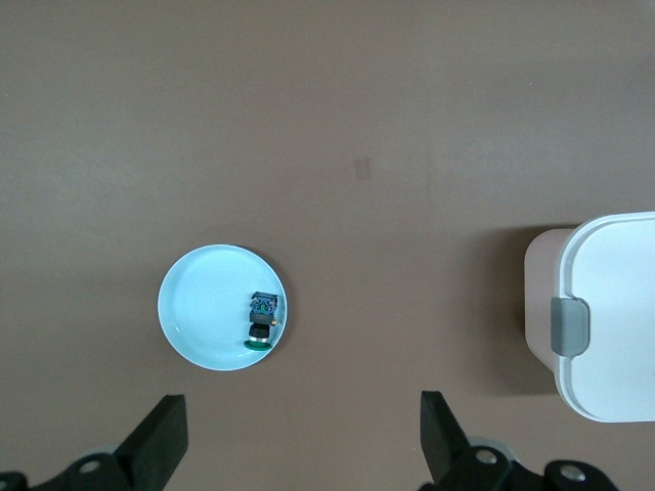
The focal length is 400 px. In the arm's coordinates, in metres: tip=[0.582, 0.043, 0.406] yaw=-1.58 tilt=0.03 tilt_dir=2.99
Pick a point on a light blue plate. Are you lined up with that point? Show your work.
Light blue plate: at (208, 288)
Spot straight below the gripper: (325, 260)
Gap right in the picture ≈ -0.171 m
Gap up in the picture ≈ -0.039 m
Picture right, in the arm's axes = (cos(yaw), sin(yaw)) = (cos(-1.58), sin(-1.58)) = (-0.009, -1.000)
Picture up, in the arm's axes = (-sin(yaw), cos(yaw)) = (1.000, -0.009)
Move = gap right · picture right + gap up · picture up = -0.171 · (-0.009, -1.000) + (-0.039) · (1.000, -0.009) = (-0.037, 0.171) m
Goal = tip + move = (0.582, 0.043) + (-0.037, 0.171) = (0.545, 0.214) m
Distance to move = √((-0.037)² + 0.171²) = 0.175 m
Lined up (within 0.02 m)? 0.175 ≥ 0.02, so no
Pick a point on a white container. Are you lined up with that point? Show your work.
White container: at (590, 273)
Spot straight below the gripper: (325, 260)
Gap right in the picture ≈ 0.287 m
Gap up in the picture ≈ 0.003 m
Picture right, in the arm's axes = (cos(yaw), sin(yaw)) = (cos(-1.58), sin(-1.58)) = (-0.009, -1.000)
Picture up, in the arm's axes = (-sin(yaw), cos(yaw)) = (1.000, -0.009)
Move = gap right · picture right + gap up · picture up = 0.287 · (-0.009, -1.000) + 0.003 · (1.000, -0.009) = (0.000, -0.287) m
Goal = tip + move = (0.582, 0.043) + (0.000, -0.287) = (0.582, -0.244) m
Distance to move = √(0.000² + (-0.287)²) = 0.287 m
Lined up (within 0.02 m)? 0.287 ≥ 0.02, so no
